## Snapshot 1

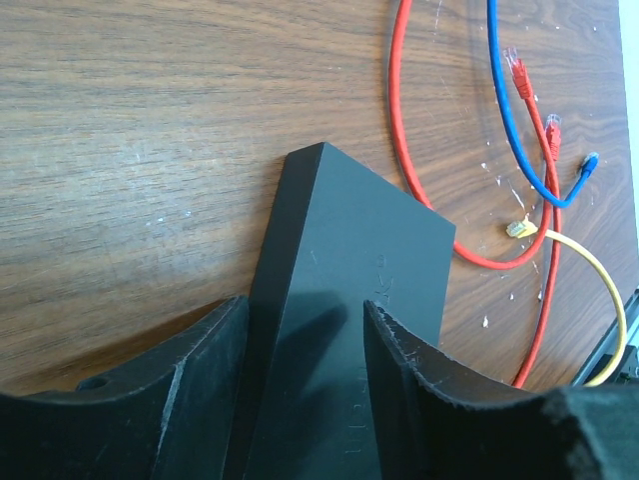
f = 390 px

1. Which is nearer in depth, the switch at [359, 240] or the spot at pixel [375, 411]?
The spot at pixel [375, 411]
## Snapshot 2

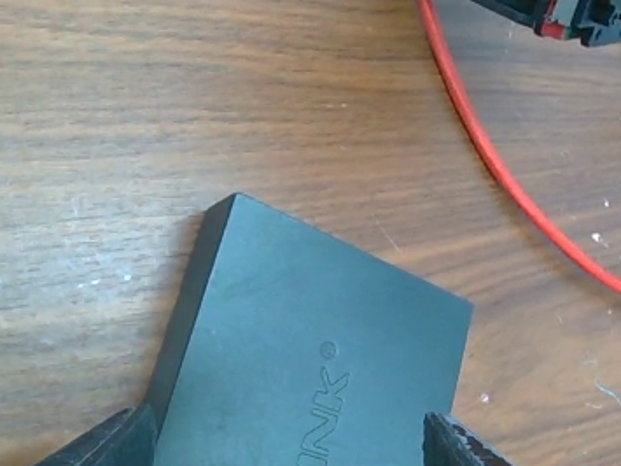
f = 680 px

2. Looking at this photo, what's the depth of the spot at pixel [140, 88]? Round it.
23cm
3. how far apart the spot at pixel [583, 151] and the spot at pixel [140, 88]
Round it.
21cm
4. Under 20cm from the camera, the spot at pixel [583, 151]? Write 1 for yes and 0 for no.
0
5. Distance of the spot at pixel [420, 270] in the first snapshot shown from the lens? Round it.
19cm
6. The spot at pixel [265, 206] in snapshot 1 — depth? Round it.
16cm
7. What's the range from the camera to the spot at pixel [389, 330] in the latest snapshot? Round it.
23cm
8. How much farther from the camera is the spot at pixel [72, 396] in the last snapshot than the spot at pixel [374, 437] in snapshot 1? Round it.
4cm
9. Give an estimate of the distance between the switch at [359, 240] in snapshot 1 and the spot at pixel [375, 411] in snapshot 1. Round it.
7cm
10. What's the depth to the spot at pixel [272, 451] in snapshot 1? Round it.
13cm
